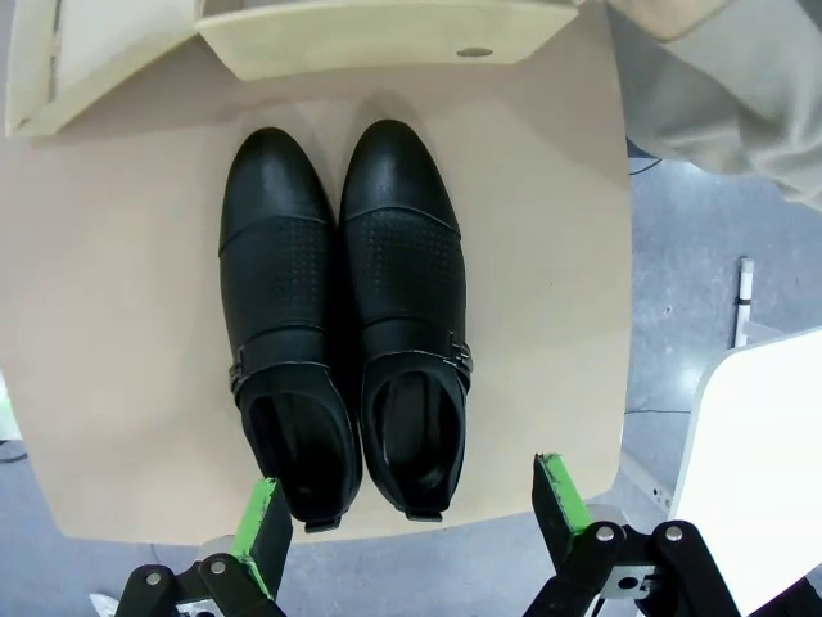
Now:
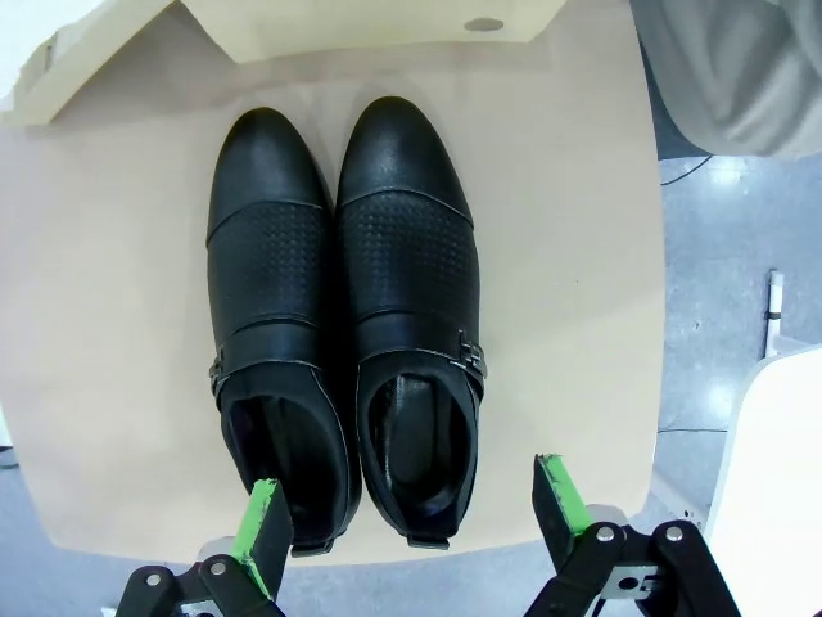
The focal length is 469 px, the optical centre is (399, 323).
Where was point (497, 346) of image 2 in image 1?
[478, 337]
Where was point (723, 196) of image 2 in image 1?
[696, 185]
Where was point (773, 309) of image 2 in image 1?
[743, 295]
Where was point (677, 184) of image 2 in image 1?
[649, 172]
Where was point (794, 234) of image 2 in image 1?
[765, 224]
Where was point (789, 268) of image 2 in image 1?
[759, 255]
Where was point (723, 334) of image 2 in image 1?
[693, 319]
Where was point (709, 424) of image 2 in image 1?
[679, 406]
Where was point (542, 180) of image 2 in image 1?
[522, 194]
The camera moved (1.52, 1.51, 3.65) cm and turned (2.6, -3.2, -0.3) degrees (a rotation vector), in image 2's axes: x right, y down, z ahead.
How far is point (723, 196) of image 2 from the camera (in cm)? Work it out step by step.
In image 1: (696, 185)
Lens distortion: too large to triangulate
Depth by eye ≈ 101.2 cm
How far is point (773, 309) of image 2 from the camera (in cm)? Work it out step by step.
In image 1: (743, 295)
Lens distortion: too large to triangulate
Depth by eye ≈ 103.9 cm
